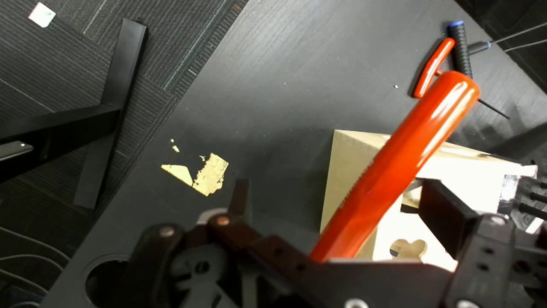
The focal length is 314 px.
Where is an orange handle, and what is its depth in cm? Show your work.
Position in the image: (399, 167)
Opposite edges: (375, 156), (410, 183)
Apparent size = √((410 − 375)² + (183 − 156)²) = 44 px
True size ≈ 1.9 cm
Distance = focal length × true size / apparent size = 314 × 1.9 / 44 = 13.6 cm
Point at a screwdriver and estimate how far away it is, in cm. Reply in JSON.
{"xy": [461, 51], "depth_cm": 38.1}
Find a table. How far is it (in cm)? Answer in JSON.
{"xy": [290, 86], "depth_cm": 36.8}
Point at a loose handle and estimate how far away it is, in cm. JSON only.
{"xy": [433, 68], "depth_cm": 37.8}
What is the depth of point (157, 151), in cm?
36.2
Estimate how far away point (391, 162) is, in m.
0.140
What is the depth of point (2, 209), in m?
1.036
